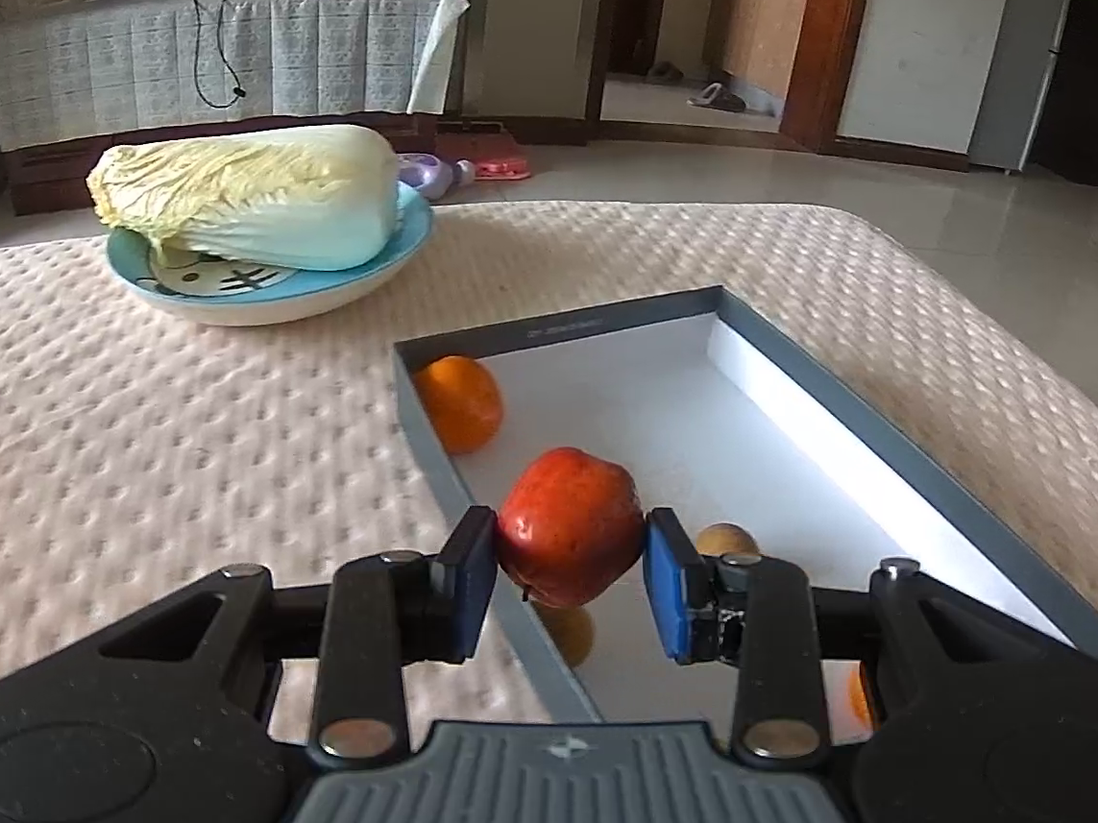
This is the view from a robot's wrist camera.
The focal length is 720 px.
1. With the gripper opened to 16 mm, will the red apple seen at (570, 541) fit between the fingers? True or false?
False.
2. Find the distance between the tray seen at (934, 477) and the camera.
256 mm.
